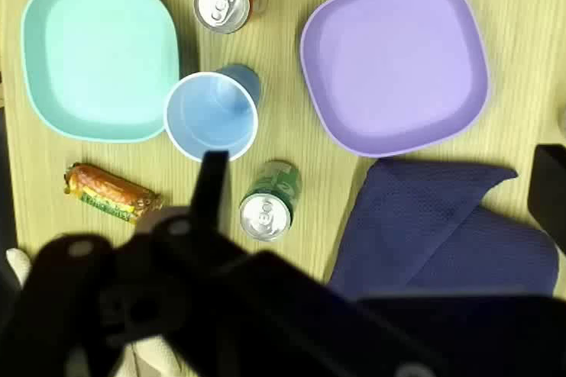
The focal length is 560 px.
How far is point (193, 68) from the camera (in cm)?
64.6
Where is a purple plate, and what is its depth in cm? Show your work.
Location: (395, 69)
Opposite edges: (309, 92), (480, 38)
Size in pixels = √((480 - 309)² + (92 - 38)²) = 179 px
True size ≈ 18.5 cm
Distance from the camera = focal length × true size / size in pixels = 560 × 18.5 / 179 = 57.9 cm
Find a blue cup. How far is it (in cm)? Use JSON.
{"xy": [211, 101], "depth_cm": 60.7}
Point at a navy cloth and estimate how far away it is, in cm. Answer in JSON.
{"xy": [425, 242], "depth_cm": 61.4}
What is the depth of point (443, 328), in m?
0.090
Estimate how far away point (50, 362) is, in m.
0.081
